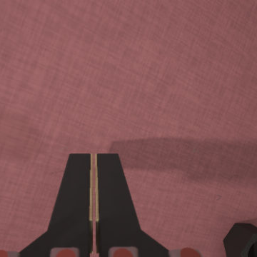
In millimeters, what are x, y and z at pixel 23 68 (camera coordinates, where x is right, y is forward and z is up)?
(-48, 96, 27)

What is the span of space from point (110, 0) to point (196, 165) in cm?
10.6

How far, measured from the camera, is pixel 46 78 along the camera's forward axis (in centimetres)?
10.1

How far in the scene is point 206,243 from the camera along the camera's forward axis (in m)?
0.158

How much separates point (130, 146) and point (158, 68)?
0.046 m

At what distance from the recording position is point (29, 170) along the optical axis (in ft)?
0.335

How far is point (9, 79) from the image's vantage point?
0.307 feet

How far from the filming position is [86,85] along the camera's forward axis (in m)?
0.110

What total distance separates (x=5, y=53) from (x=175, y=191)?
12.0cm

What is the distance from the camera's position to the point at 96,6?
107 millimetres

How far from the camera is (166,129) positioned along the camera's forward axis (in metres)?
0.133

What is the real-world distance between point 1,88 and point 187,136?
0.105 meters

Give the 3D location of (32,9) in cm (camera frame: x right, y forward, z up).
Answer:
(-4.3, 9.5, 5.3)

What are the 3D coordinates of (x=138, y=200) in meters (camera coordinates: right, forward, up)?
(0.005, 0.131, -0.041)

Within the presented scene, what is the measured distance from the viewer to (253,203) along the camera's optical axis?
0.567 ft

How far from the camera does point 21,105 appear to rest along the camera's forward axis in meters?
0.097
